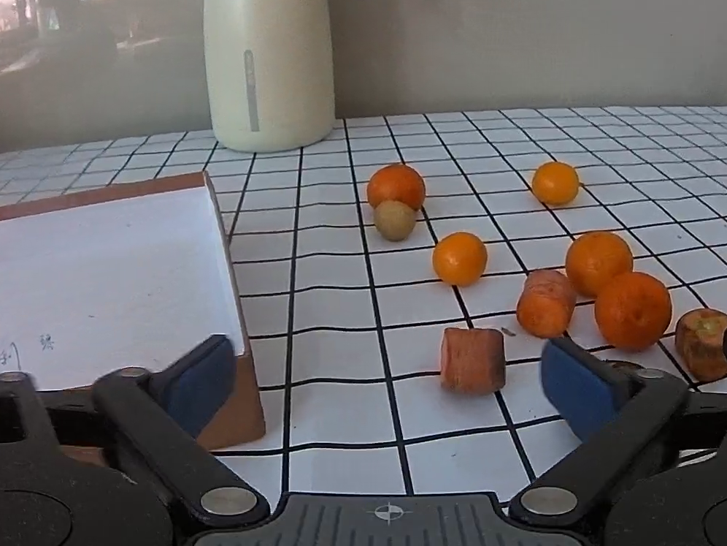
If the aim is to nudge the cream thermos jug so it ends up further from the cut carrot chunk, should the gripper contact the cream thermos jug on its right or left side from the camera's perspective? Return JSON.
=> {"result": "right"}
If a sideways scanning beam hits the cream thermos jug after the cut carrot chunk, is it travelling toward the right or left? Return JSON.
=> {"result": "left"}
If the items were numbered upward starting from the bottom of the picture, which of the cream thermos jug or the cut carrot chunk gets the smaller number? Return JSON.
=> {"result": "the cut carrot chunk"}
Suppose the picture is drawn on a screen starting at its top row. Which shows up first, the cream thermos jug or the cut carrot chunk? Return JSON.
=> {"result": "the cream thermos jug"}
